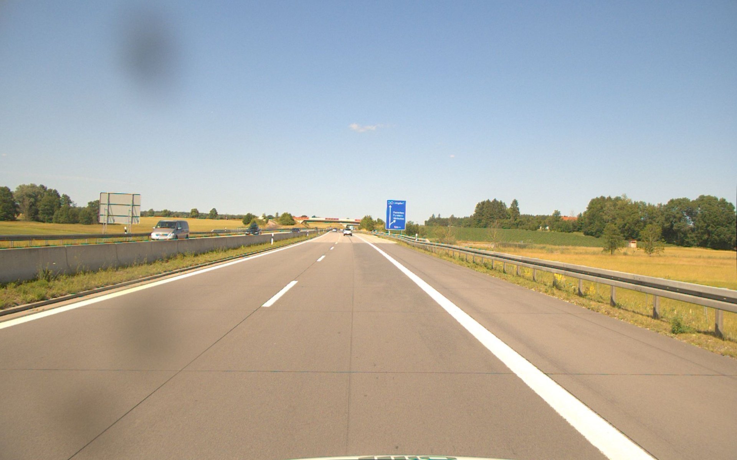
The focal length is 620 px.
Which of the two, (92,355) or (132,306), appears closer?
(92,355)

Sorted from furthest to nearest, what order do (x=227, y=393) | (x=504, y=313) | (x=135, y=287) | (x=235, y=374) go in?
(x=135, y=287) > (x=504, y=313) > (x=235, y=374) > (x=227, y=393)

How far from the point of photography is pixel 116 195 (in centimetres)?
5870

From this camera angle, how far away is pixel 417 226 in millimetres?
53717

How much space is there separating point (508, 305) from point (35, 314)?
888 cm

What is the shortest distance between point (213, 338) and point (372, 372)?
2913 mm

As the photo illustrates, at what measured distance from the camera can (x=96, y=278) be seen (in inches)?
656

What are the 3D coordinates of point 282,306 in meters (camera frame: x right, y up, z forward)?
(-1.83, -1.51, 12.28)

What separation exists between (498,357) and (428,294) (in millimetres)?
7162

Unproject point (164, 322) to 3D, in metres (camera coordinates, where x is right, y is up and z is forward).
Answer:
(-3.39, -1.48, 10.04)

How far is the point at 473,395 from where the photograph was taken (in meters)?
5.81

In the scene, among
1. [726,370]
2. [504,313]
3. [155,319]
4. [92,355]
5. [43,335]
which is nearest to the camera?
[726,370]

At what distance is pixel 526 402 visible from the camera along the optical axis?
626 centimetres

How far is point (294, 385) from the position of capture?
6.13 meters

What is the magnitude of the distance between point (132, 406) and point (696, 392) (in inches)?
207

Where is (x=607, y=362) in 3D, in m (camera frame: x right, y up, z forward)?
(2.76, -1.54, 7.35)

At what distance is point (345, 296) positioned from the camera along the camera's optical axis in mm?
14281

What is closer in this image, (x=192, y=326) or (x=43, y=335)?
(x=43, y=335)

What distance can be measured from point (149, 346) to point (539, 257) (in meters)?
14.1

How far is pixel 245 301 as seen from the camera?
13.1 m

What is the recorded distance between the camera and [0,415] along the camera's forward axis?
5047mm

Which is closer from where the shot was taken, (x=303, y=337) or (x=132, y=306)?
(x=303, y=337)

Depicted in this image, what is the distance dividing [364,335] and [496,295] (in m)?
6.45
